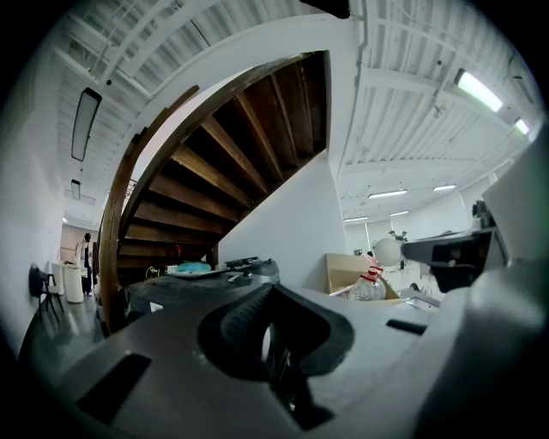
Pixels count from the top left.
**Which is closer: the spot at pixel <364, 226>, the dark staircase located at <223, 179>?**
The dark staircase located at <223, 179>.

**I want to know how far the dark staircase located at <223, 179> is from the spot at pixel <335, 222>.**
135.3 cm.

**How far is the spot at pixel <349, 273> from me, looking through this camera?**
114.8 cm.

